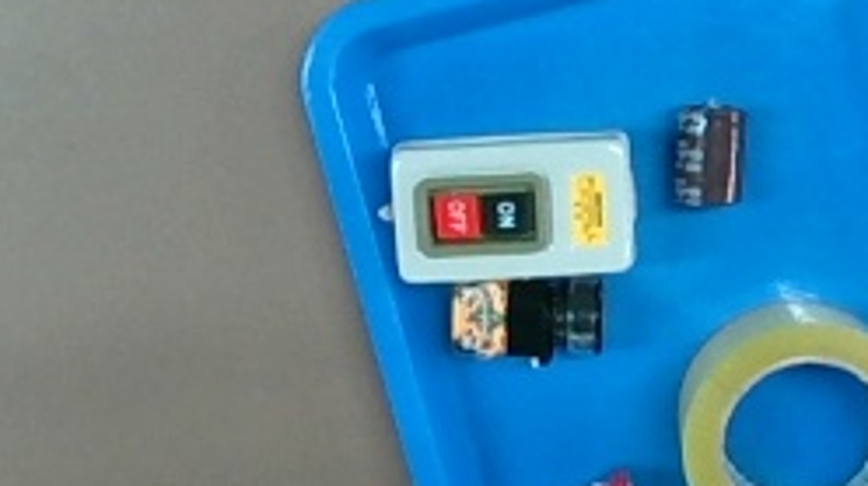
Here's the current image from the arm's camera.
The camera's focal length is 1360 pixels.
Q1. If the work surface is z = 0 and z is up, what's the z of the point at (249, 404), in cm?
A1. 0.0

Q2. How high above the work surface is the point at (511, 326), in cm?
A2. 3.1

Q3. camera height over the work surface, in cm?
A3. 60.6

